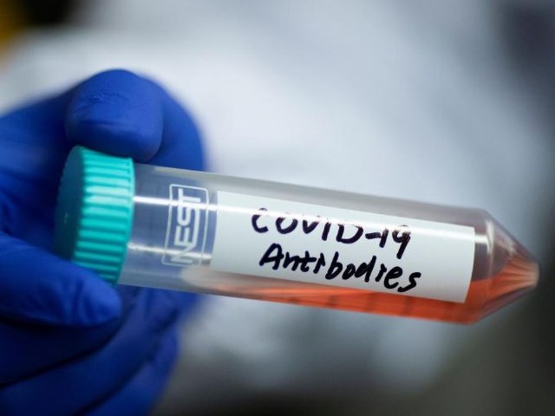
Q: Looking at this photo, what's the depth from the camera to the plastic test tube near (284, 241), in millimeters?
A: 291 millimeters.
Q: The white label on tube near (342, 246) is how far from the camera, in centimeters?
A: 29.4 centimeters.
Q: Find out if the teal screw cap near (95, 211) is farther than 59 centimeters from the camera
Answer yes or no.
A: No.
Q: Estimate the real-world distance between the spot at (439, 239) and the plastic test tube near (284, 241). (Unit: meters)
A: 0.040 meters.
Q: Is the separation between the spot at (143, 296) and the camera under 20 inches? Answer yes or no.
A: Yes.
